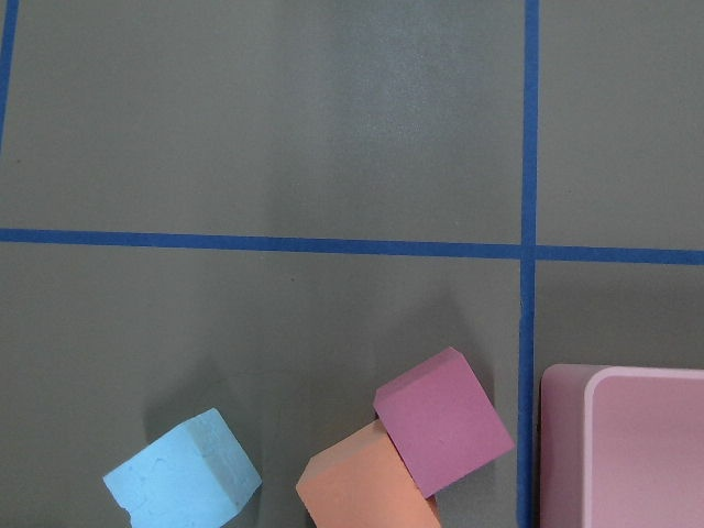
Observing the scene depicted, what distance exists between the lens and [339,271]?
0.361 m

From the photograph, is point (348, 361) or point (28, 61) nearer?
point (348, 361)

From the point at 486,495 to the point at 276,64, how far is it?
13.34 inches

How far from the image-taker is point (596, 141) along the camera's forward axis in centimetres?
35.3

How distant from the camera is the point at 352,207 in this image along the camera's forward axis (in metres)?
0.363

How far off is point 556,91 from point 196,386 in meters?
0.330

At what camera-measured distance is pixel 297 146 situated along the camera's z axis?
0.369 metres

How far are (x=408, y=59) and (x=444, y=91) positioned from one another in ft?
0.117

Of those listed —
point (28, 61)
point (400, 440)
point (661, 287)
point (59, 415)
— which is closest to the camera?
point (400, 440)

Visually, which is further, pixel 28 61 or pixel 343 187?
pixel 28 61

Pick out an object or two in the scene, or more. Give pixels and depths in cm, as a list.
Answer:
- pink tray (633,441): 33.6 cm

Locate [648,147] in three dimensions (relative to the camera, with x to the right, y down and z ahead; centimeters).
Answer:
(20.5, -7.9, 35.0)

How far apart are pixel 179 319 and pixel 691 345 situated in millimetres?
353

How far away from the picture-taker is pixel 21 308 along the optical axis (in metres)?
0.377

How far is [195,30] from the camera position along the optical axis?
382mm

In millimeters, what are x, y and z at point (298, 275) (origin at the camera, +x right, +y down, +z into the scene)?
(-38, 10, 363)

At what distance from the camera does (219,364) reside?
36.2 centimetres

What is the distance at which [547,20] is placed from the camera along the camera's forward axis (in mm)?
362
